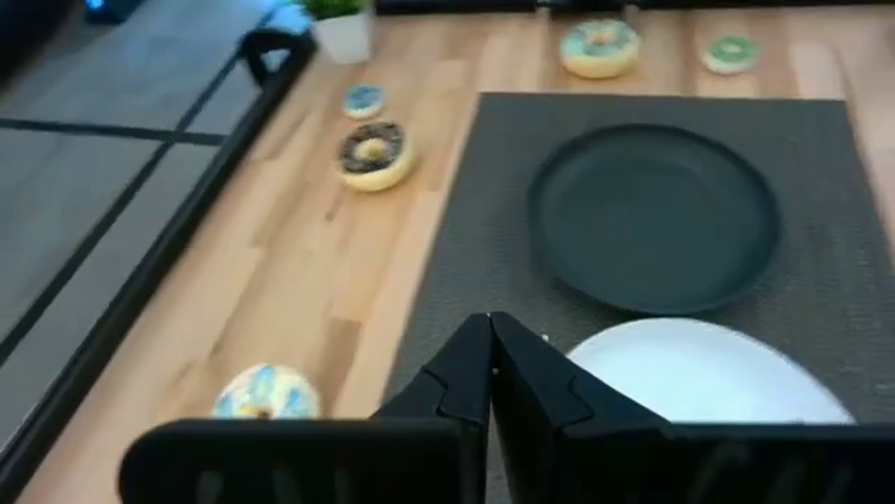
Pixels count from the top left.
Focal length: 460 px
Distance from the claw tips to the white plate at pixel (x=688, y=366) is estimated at 25.8 cm.
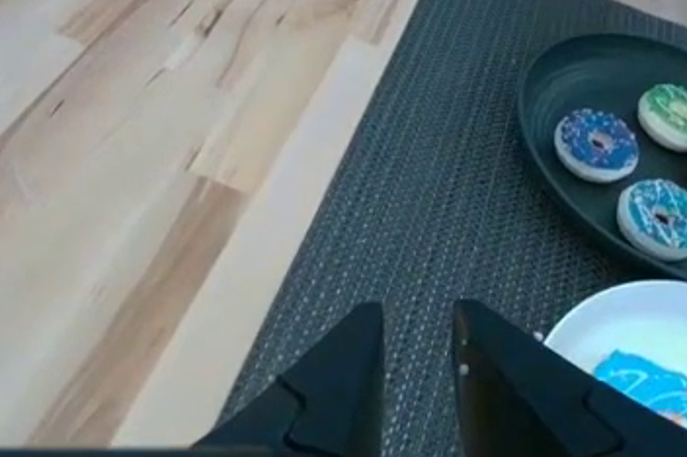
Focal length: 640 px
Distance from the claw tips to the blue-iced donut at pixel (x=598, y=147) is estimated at 29.4 cm.
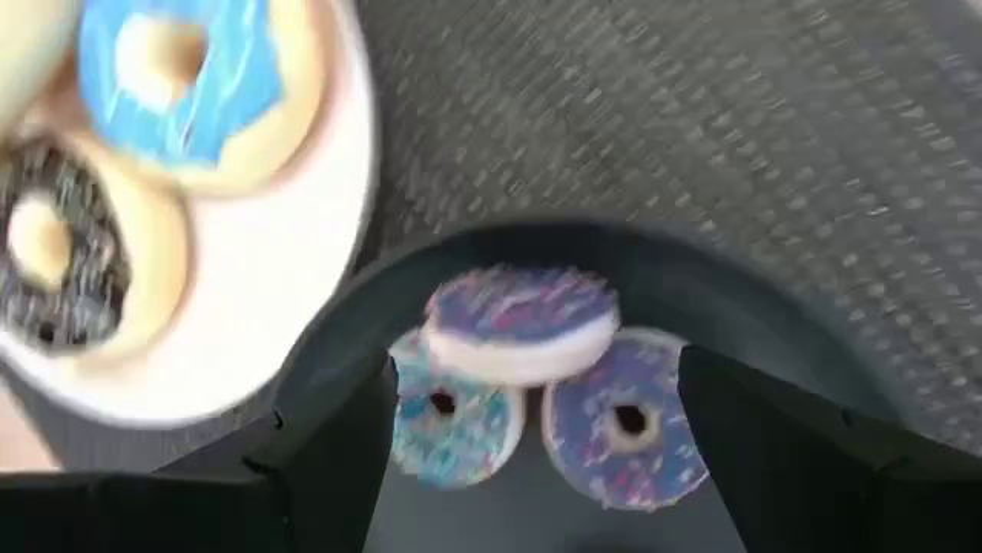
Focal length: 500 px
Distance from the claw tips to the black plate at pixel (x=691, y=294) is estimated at 5.3 cm.
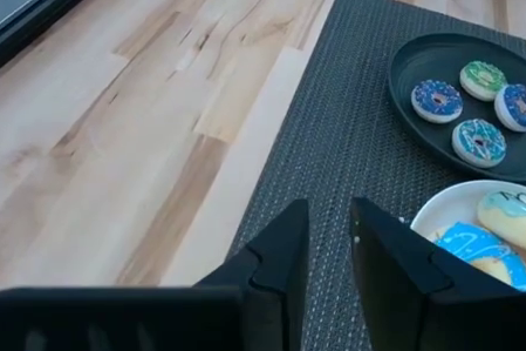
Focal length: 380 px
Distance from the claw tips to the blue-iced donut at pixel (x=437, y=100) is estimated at 29.8 cm.
